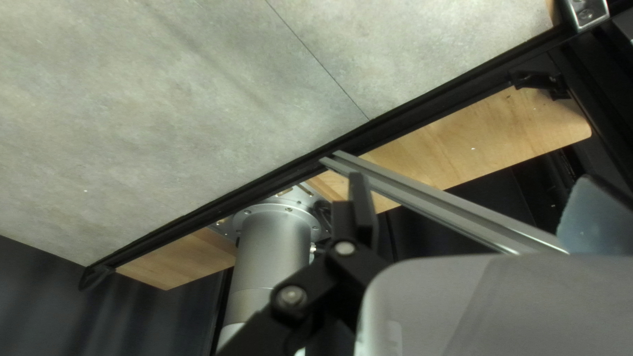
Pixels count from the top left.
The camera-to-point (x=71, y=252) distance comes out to five hundred eighty-nine millimetres.
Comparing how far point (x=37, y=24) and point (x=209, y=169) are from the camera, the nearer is point (x=37, y=24).
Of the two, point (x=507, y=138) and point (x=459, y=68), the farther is point (x=507, y=138).
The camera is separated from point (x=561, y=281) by seventy-five millimetres.
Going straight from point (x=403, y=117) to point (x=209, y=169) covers two hundred twenty-four millimetres.
